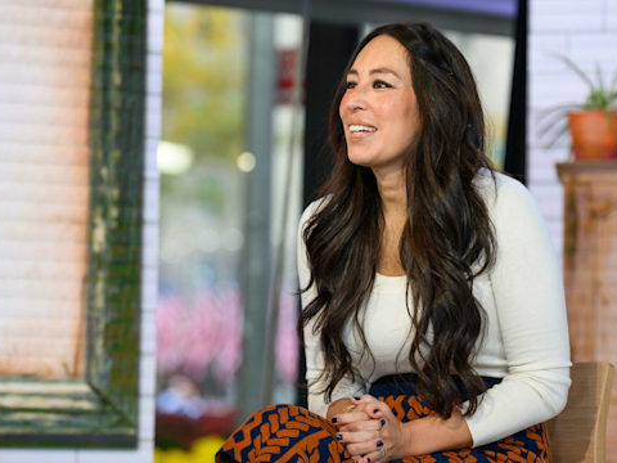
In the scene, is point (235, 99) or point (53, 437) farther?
point (235, 99)

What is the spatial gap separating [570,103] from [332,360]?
3425 mm

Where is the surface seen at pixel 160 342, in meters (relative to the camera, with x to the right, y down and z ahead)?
(-0.98, 0.74, 13.41)

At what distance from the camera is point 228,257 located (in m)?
13.4

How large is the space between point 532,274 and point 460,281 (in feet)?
0.43

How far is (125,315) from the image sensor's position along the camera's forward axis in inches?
237

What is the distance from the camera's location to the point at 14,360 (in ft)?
19.4

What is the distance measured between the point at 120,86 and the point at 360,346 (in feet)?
7.84

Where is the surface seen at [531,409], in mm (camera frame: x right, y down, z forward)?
(388, 310, 3519)

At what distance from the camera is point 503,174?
391 centimetres

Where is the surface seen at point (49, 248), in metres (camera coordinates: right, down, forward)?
(-0.76, 0.05, 5.96)

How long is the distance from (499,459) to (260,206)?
956 cm

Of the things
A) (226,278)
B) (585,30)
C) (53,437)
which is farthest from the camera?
(226,278)

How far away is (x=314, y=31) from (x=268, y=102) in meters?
4.30

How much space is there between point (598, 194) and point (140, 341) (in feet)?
6.39

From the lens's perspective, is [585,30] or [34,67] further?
[585,30]

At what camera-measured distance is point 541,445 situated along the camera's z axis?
3.63 m

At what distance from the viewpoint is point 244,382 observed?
41.0 ft

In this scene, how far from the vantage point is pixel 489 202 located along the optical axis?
12.2 feet

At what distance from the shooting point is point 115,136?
238 inches

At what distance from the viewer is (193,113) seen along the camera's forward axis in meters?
14.0

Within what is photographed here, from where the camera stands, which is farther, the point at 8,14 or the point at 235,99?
the point at 235,99

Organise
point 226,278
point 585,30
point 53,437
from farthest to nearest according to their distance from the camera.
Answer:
1. point 226,278
2. point 585,30
3. point 53,437
